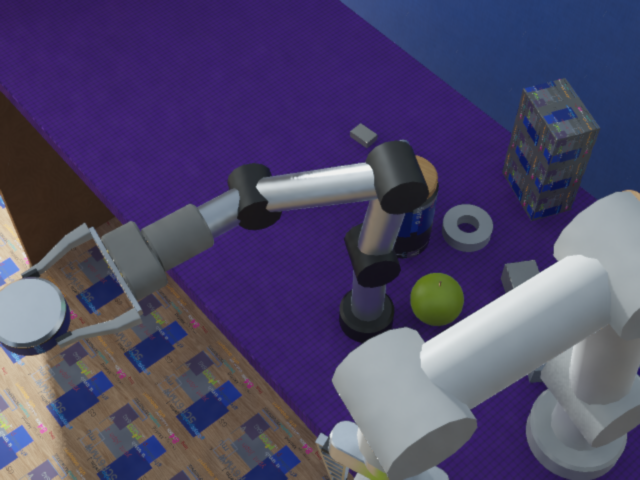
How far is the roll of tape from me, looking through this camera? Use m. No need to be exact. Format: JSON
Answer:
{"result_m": 1.3}
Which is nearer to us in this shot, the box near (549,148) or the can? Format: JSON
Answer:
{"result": "can"}
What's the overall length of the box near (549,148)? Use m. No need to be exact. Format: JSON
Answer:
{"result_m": 0.2}
